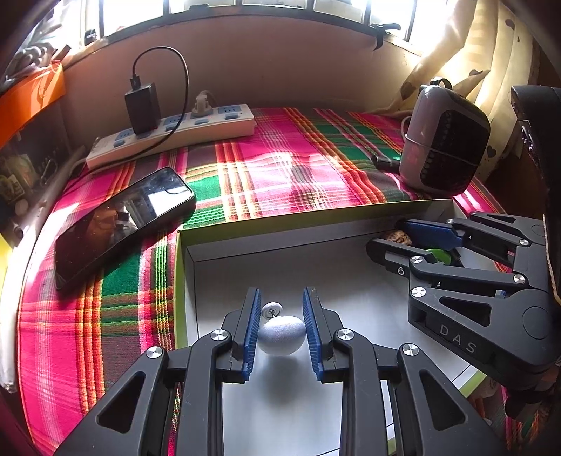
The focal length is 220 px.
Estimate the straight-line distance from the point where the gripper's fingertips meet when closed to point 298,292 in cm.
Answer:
1.4

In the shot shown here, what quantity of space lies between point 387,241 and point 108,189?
0.293 m

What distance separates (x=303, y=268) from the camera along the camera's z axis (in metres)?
0.147

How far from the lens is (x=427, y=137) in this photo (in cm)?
16.7

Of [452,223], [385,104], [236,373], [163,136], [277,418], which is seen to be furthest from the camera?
[385,104]

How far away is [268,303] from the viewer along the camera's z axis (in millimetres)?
119

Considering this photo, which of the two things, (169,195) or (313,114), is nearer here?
(169,195)

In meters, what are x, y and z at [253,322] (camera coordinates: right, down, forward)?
(-0.012, 0.036, 0.088)

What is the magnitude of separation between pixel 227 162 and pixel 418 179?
21.6 centimetres

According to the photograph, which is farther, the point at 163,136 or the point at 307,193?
the point at 163,136

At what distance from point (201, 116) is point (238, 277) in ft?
0.797

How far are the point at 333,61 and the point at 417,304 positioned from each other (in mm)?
478

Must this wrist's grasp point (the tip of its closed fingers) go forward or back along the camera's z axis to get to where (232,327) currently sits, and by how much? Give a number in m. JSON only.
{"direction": "back", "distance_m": 0.048}

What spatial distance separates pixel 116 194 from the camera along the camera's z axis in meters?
0.172

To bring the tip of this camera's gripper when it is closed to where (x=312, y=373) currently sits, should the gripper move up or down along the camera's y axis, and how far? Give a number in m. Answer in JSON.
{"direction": "down", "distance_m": 0.043}

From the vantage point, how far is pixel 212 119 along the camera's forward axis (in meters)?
0.247

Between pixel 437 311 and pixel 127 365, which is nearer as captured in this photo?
pixel 437 311

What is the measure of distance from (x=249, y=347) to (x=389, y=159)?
273mm

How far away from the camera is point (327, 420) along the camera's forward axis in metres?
0.087

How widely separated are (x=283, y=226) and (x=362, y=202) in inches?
4.08

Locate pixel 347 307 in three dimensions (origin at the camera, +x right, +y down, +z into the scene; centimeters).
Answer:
(4.4, 4.6, 13.2)

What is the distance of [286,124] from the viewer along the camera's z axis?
30.2 cm

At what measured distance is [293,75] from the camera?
0.346 meters

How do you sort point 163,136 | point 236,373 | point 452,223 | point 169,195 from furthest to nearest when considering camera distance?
point 163,136
point 169,195
point 452,223
point 236,373

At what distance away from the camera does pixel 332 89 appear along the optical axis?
383 mm

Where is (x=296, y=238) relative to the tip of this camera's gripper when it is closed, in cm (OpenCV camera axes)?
(1.1, -3.4, 1.8)

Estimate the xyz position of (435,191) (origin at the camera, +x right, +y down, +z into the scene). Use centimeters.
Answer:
(19.1, -5.7, 21.2)
